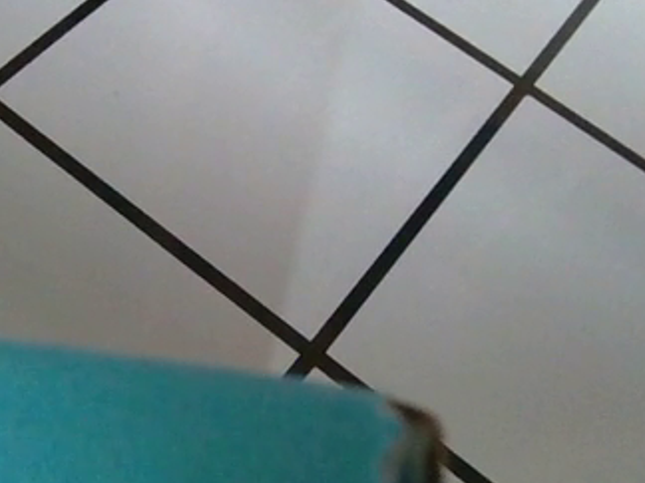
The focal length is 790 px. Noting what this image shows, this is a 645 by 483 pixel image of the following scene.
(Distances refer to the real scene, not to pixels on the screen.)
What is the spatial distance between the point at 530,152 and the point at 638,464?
0.079m

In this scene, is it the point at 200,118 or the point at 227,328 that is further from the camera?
the point at 200,118

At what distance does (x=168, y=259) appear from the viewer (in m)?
0.172

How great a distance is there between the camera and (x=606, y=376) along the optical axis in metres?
0.186

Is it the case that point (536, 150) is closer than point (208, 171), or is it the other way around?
point (208, 171)

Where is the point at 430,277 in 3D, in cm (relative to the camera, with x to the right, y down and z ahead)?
(2.4, 0.8, 18.7)

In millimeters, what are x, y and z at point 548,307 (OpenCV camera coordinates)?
(51, 15, 191)

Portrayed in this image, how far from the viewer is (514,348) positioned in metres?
0.183

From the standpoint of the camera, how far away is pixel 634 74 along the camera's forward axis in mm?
233

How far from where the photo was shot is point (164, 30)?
0.660 ft

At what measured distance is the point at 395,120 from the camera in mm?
205

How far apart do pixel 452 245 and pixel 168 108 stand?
76 millimetres

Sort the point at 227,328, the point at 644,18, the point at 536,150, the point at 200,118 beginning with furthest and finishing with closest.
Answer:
the point at 644,18
the point at 536,150
the point at 200,118
the point at 227,328

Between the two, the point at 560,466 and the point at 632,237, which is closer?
the point at 560,466

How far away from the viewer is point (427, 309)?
7.18 inches

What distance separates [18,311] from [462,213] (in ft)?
0.349

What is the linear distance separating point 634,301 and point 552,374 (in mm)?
31

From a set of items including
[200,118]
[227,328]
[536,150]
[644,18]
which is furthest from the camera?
[644,18]

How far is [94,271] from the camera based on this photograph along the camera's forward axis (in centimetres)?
16.6

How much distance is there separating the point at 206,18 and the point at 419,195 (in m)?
0.072

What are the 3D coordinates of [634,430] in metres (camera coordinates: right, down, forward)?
(0.067, 0.041, 0.181)

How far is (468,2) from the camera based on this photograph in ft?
0.758
